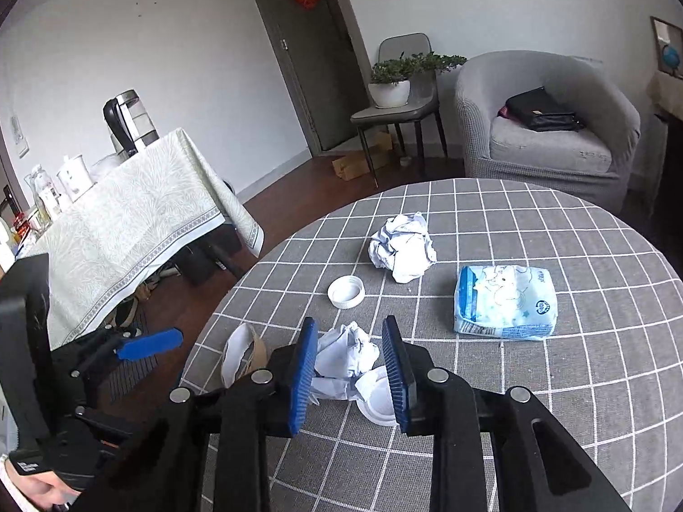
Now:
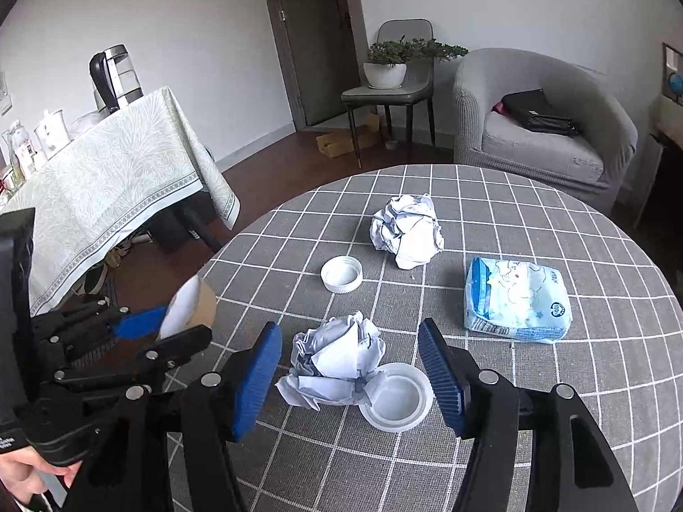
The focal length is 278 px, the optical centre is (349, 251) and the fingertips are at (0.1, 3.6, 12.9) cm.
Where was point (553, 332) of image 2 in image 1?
[538, 329]
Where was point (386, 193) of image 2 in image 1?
[387, 214]
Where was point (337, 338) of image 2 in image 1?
[330, 344]
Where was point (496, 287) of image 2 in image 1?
[482, 291]
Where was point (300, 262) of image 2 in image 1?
[311, 284]
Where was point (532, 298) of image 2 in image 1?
[518, 298]
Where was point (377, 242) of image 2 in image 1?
[375, 261]
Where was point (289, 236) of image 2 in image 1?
[302, 261]
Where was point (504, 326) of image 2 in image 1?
[490, 327]
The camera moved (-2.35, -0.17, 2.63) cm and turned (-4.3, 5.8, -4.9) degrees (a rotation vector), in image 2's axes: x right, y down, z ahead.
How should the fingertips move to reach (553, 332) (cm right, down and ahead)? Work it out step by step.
Match in image 1: (538, 329)
Lens distortion: too large to triangulate
Estimated depth ≈ 13.3 cm
Right of the camera ≈ 12.7 cm
Down from the camera ≈ 5.1 cm
Offset = (right, down, depth) - fingertips = (12.7, 5.1, 13.3) - (0.1, 3.6, 12.9) = (12.6, 1.5, 0.4) cm
Between the fingers? no
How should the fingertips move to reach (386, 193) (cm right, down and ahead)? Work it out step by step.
Match in image 1: (387, 214)
Lens distortion: small
Without the rotation = (387, 214) rotated by (4.3, -5.8, 4.9) degrees = (363, 195)
Disparity in x = 363 - 386 = -23 px
Pixels from centre = 363 - 349 = 14 px
Depth = (focal length · move right - pixels from centre · move ahead) / disparity = (278 · (-2.35) - 14 · 2.63) / (-23) = (-653.3 - 36.82) / (-23) = -690.12 / (-23) = 30.0 cm
Right of the camera ≈ 4.1 cm
Down from the camera ≈ -6.4 cm
Offset = (right, down, depth) - fingertips = (4.1, -6.4, 30.0) - (0.1, 3.6, 12.9) = (4.0, -10.0, 17.1) cm
Between the fingers? no
